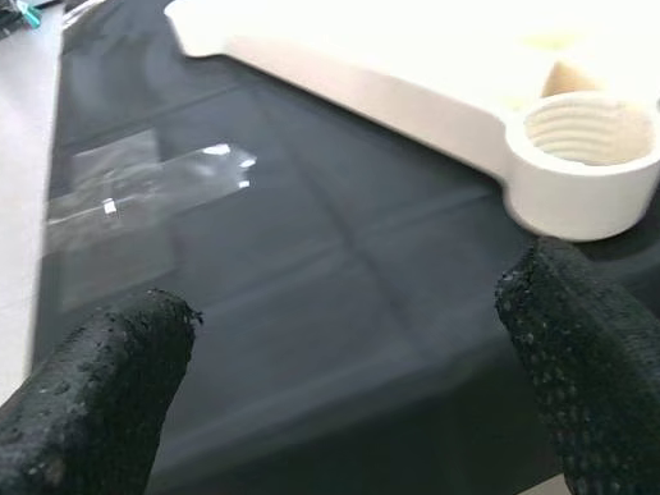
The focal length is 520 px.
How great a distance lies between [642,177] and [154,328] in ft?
0.59

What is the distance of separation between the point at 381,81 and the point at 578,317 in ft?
0.79

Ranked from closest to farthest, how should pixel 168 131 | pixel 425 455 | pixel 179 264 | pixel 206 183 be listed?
pixel 425 455 < pixel 179 264 < pixel 206 183 < pixel 168 131

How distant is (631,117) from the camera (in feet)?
0.70

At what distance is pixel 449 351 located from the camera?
0.612 ft

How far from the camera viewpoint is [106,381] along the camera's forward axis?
2.61 inches

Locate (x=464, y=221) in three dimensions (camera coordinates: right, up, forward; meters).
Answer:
(0.060, 0.011, 0.233)

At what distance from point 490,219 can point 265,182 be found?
119 mm

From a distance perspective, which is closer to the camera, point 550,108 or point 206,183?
point 550,108

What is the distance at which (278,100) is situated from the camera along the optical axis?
13.82 inches

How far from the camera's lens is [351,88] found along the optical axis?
0.32 meters

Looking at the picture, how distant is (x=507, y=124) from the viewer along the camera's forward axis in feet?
0.77

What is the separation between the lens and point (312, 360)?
0.628 feet

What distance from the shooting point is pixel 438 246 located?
8.83 inches

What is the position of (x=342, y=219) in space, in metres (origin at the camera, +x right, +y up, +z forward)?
(0.006, 0.013, 0.248)

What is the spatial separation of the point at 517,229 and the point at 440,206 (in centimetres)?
3.6

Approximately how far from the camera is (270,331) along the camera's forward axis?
203mm

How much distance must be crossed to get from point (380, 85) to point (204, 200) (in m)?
0.12

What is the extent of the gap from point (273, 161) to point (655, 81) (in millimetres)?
189

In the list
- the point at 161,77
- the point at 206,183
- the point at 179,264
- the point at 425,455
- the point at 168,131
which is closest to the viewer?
the point at 425,455

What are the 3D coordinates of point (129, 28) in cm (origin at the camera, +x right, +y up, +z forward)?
(-20.0, 21.9, 51.7)

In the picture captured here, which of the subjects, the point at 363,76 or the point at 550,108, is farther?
the point at 363,76
